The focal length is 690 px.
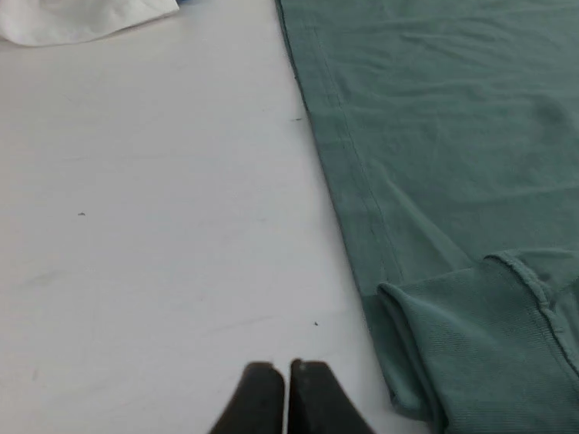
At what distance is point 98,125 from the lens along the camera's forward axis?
1.395ft

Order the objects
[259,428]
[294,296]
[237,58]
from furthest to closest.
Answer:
[237,58], [294,296], [259,428]

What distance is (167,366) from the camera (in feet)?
0.911

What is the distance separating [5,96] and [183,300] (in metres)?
0.234

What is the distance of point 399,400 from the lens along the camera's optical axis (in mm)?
261

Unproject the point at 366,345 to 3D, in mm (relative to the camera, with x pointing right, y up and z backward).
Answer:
(31, -53, -285)

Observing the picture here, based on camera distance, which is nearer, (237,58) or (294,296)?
(294,296)

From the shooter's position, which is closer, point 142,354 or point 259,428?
point 259,428

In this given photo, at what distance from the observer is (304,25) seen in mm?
533

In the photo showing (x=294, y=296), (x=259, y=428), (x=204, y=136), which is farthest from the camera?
(x=204, y=136)

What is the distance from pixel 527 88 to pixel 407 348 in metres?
0.242

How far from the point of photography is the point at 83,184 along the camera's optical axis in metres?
0.378

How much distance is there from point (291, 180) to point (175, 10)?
0.238 meters

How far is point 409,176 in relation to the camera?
377 millimetres

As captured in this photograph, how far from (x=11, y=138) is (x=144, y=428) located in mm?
233

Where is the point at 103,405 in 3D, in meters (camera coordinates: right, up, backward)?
(-0.071, -0.072, -0.264)

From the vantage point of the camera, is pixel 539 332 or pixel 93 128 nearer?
pixel 539 332

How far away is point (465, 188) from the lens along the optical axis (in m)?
0.367

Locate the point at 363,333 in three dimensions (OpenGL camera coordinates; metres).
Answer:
(0.031, -0.049, -0.290)

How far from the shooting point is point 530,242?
1.098 feet

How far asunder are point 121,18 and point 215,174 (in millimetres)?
210

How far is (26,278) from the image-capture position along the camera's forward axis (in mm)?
319

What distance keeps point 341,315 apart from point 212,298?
0.190 feet
